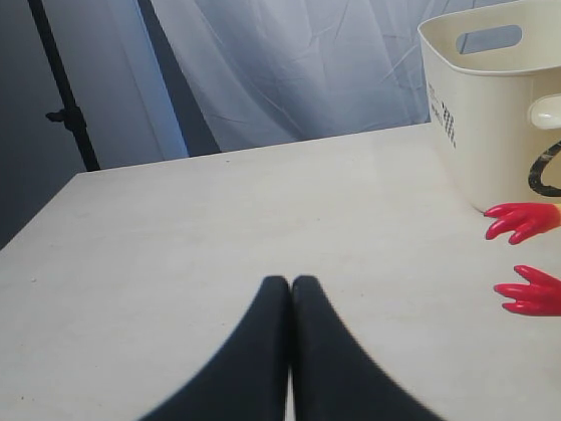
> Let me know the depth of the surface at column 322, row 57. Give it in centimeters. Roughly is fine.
83 centimeters
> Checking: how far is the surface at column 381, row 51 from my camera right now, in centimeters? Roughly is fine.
79 centimeters
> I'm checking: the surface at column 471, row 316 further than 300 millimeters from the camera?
yep
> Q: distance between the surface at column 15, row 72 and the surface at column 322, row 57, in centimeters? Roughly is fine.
60 centimeters
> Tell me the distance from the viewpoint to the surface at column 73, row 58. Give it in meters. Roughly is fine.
1.01 meters
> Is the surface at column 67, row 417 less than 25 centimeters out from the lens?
nope
